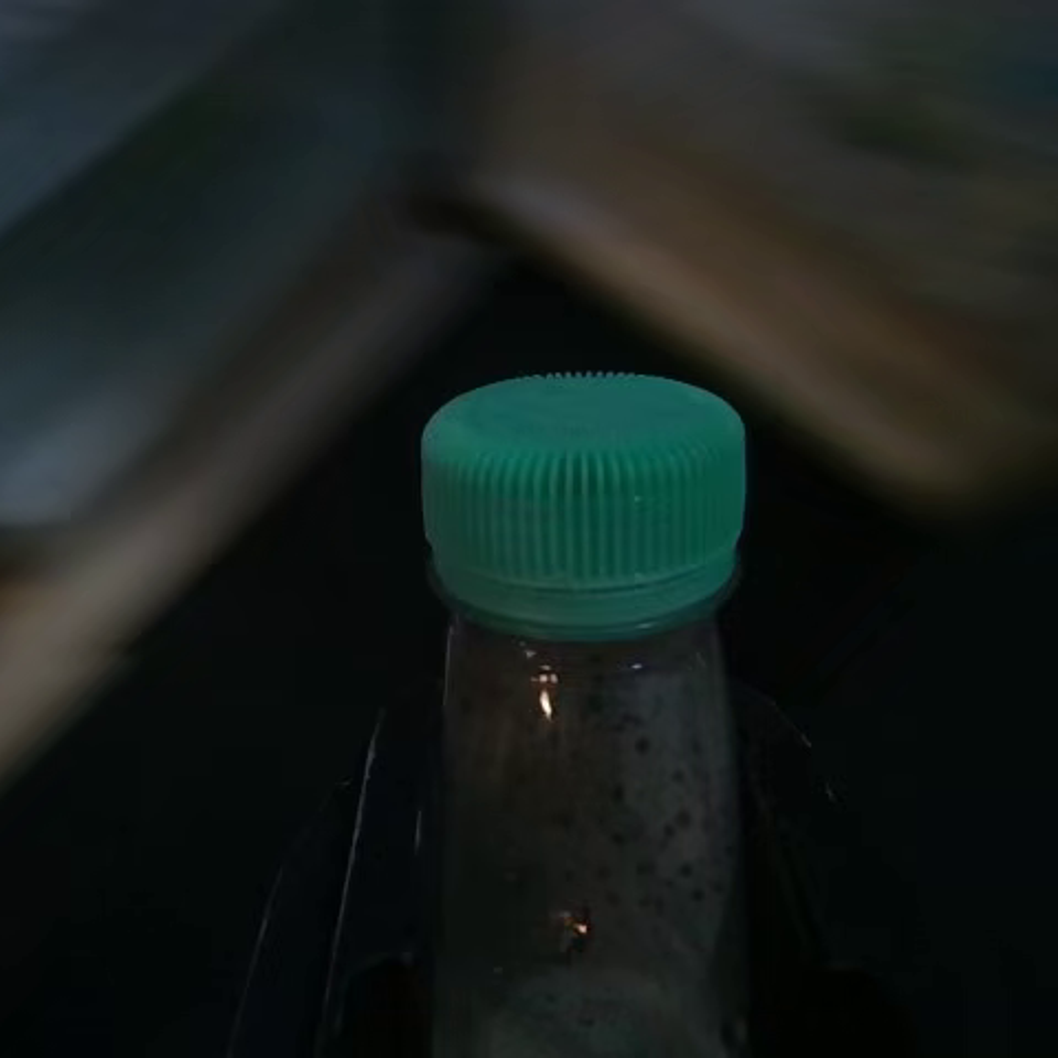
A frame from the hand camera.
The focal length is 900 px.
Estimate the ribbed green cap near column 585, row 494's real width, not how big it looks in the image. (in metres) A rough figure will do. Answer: Approx. 0.03 metres
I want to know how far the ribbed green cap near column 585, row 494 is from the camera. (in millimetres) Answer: Approx. 69 millimetres
